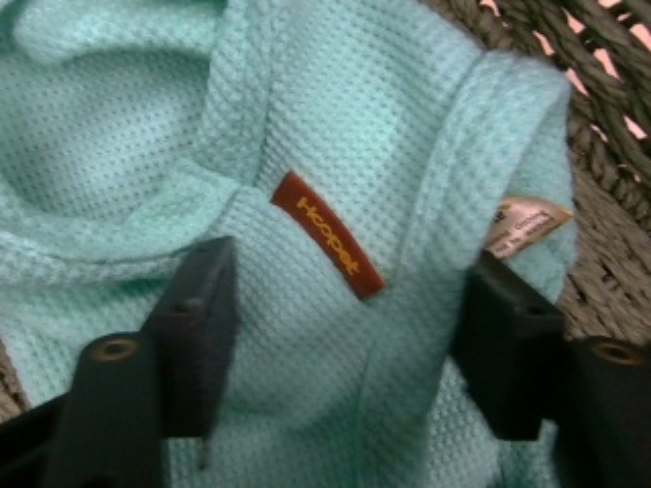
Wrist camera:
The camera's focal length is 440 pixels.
measured depth of the orange woven label near [328, 236]: 87mm
measured depth of the beige care tag near [525, 224]: 85mm
the surface at [371, 120] depth from viewpoint: 84mm
the surface at [635, 303] camera range: 120mm
